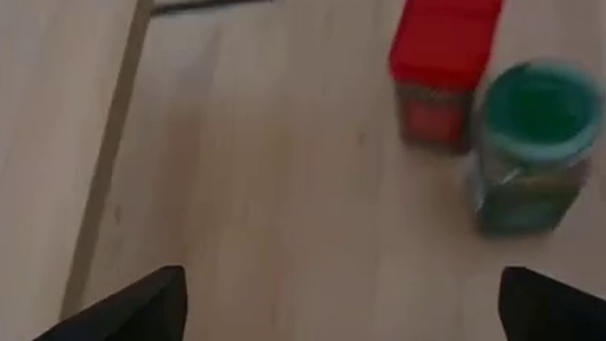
<question>Depth estimate for pixel <138, 18>, please.</question>
<answer>22.9cm</answer>
<question>How much is the distance from pixel <117, 336> to pixel <304, 4>?</question>
<answer>35.9cm</answer>
<question>the depth at pixel <328, 77>?</question>
<answer>36.6cm</answer>
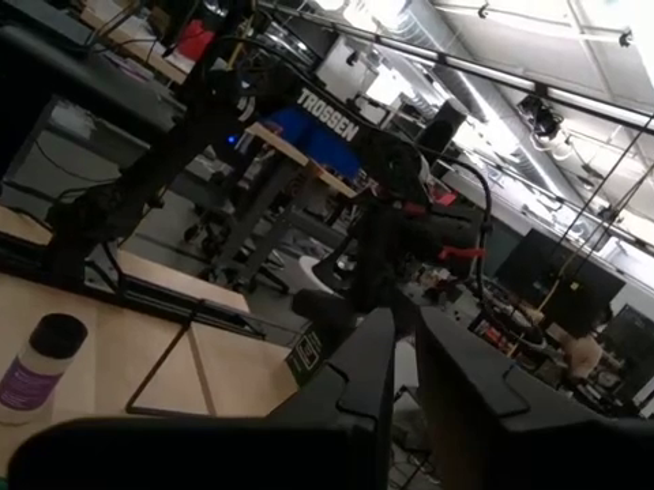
<question>Depth estimate for pixel <523, 320>, please.</question>
<answer>247.1cm</answer>
<question>How much is the distance from pixel <532, 180> to pixel <301, 38>?</question>
<answer>320.5cm</answer>
<question>the depth at pixel <23, 230>?</question>
<answer>76.4cm</answer>
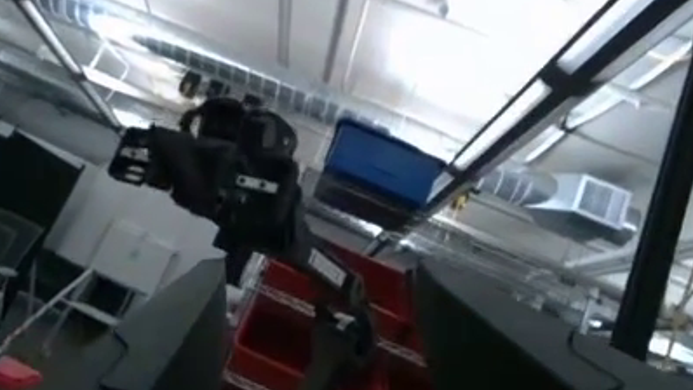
<question>Depth estimate for pixel <314, 77>, please.</question>
<answer>406.4cm</answer>
<question>How much is the distance from pixel <18, 152> to pixel <321, 321>?</question>
<answer>477.6cm</answer>
<question>the depth at pixel <316, 28>?</question>
<answer>356.8cm</answer>
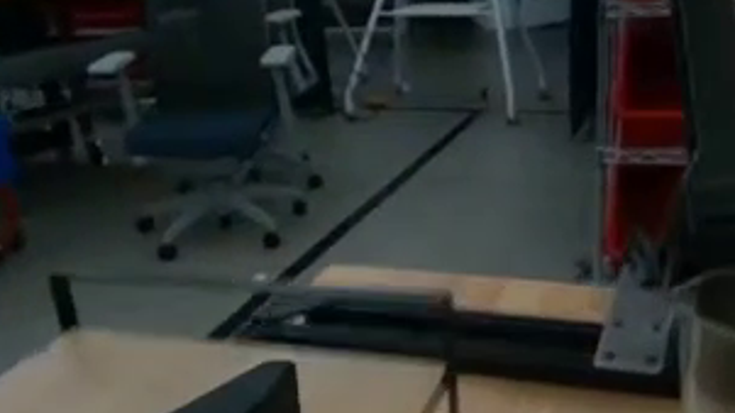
<question>Depth estimate for pixel <582, 223>, please.</question>
<answer>308.9cm</answer>
<question>How much is the distance from pixel <369, 238> to pixel <430, 111>?</question>
<answer>216.6cm</answer>
<question>the depth at pixel <369, 238>?</question>
<answer>314.1cm</answer>
